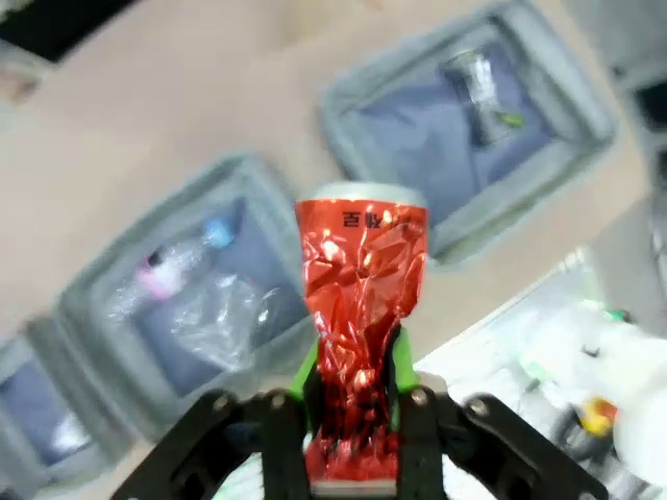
Which is nearer in depth, the red can near 360,302 or point 55,25?
red can near 360,302
Quick one: depth of point 65,403, in metres? Digits only.
0.342
Say how far the red can near 360,302 is from point 55,25. Measure in metres. Digits only.
0.612
Report the depth value at point 50,81. Measure in metres. Digits only.
0.379
How far into the scene is point 94,318, counting from the camera, in metres? Digits only.
0.391
Compare the depth of point 571,326 and point 217,73; which is closer to the camera?
point 217,73
